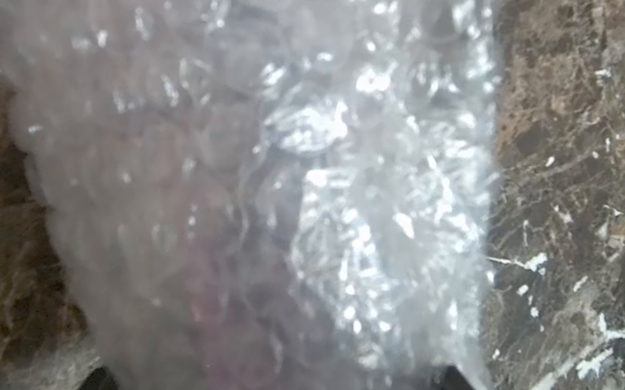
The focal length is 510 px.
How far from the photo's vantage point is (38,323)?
0.118 metres

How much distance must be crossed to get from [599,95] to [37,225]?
0.193m

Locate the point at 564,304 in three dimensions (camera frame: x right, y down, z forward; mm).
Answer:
(92, 36, 204)

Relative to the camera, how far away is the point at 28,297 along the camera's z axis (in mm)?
116

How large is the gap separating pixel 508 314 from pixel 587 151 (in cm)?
6.4

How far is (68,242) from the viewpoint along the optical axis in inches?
4.45

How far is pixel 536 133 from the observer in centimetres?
18.3

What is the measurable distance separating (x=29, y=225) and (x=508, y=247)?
0.494 feet

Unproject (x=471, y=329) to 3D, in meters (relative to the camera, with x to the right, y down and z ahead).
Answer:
(0.052, 0.040, 0.183)

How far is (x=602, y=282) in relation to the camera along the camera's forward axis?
213 millimetres

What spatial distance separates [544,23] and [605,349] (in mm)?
124

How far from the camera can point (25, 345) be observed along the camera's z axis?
11.8 centimetres

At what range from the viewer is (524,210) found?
0.186m

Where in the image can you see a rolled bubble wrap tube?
(220, 10)

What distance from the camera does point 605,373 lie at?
8.77 inches
